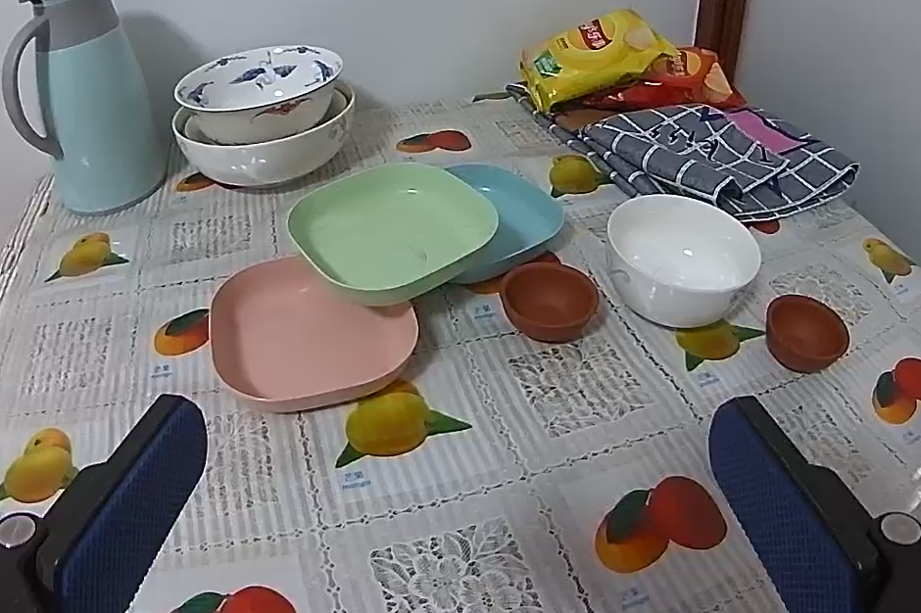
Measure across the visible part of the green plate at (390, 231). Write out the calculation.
Actual span ≈ 13.6 cm
Opposite edges: (316, 268), (474, 189)
Span in the image = √((474 - 316)² + (268 - 189)²) = 177 px
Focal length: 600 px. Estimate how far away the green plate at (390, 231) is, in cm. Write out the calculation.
Depth = focal length · actual span / span in the image = 600 · 13.6 / 177 = 46.1 cm
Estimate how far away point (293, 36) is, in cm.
67.8
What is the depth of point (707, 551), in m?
0.286
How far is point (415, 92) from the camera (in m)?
0.774
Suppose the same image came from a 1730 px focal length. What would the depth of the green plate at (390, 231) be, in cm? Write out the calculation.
Depth = focal length · actual span / span in the image = 1730 · 13.6 / 177 = 132.9 cm
